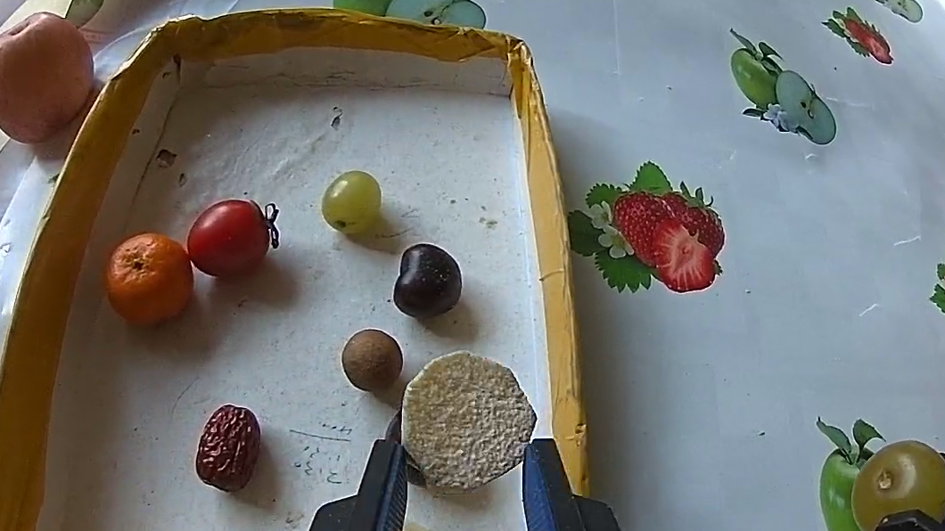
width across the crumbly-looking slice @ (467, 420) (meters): 0.028
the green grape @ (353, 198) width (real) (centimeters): 2.3
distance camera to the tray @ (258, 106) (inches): 9.7
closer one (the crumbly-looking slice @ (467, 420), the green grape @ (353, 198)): crumbly-looking slice
